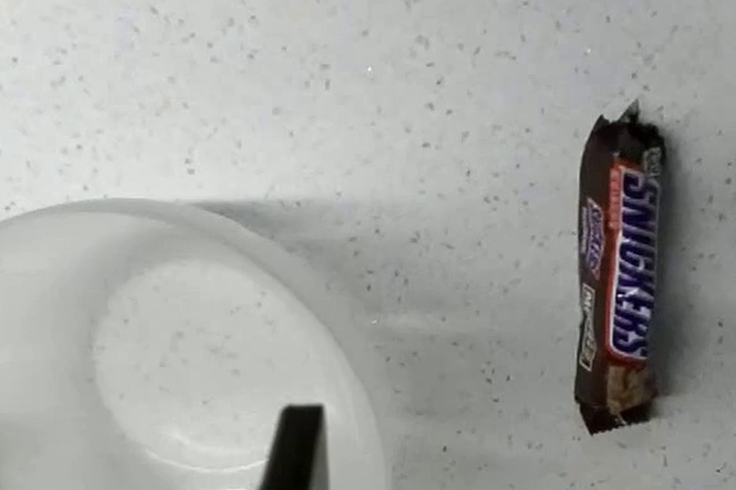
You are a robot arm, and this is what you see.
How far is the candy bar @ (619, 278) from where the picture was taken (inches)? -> Around 14.3 inches.
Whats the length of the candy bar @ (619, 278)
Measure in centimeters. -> Approximately 13.5 centimeters.
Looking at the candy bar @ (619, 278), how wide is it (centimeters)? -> Around 3.2 centimeters, I'd say.
